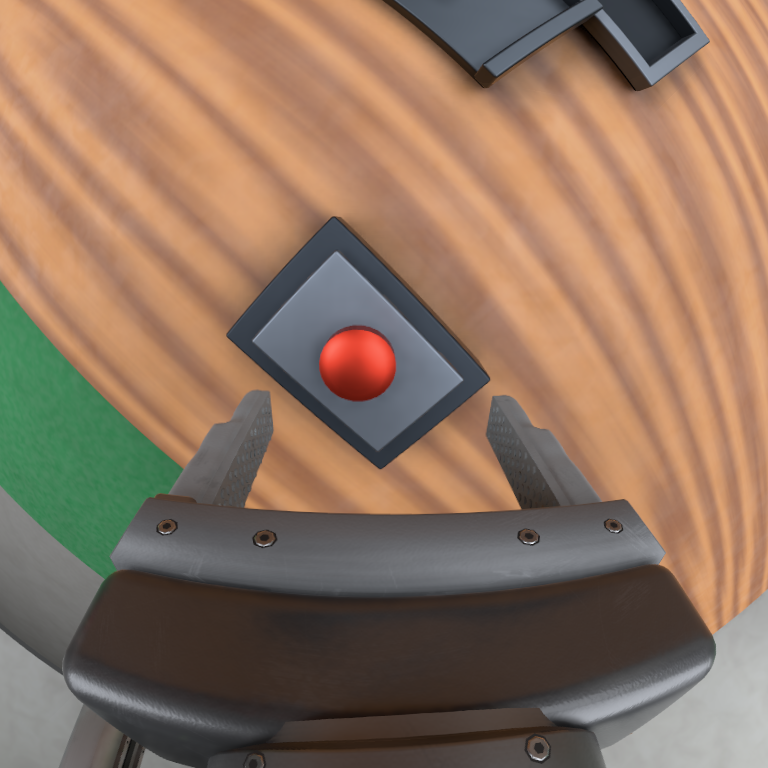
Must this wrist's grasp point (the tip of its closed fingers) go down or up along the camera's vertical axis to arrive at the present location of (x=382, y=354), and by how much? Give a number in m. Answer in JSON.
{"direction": "up", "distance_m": 0.029}

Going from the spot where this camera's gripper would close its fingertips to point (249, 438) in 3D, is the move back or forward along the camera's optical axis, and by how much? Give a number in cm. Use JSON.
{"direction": "back", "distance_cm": 3.5}

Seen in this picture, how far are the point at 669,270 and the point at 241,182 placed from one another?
0.326 meters

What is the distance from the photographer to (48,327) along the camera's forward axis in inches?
10.12

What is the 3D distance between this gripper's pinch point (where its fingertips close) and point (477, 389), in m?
0.103

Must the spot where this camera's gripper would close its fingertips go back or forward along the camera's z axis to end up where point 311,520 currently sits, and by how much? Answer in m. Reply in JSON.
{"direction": "back", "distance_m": 0.091}

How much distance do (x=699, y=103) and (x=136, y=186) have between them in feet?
1.465

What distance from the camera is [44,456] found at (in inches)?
54.88

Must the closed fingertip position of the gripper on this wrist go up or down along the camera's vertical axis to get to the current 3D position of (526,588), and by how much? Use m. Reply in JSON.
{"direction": "down", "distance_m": 0.023}

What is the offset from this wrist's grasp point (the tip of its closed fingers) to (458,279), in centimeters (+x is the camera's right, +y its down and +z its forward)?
(5.1, -8.3, 8.9)

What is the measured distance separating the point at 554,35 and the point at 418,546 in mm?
269

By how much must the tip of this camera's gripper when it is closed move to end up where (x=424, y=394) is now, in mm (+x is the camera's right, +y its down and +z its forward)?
(26, -6, 77)

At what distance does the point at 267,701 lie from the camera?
0.037 meters

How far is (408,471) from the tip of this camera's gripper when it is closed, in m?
0.164

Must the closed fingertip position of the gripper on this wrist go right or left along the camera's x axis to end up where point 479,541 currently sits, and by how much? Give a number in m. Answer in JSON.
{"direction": "right", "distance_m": 0.019}

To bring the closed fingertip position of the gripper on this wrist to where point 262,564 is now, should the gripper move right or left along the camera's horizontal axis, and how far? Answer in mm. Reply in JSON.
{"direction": "left", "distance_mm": 20}

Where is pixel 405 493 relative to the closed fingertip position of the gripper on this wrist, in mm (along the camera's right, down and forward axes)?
(19, 81, 161)

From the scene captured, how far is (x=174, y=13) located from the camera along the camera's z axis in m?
0.162

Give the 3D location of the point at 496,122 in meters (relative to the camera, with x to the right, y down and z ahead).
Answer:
(0.073, -0.171, 0.209)

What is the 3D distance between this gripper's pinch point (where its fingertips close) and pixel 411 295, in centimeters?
8.8
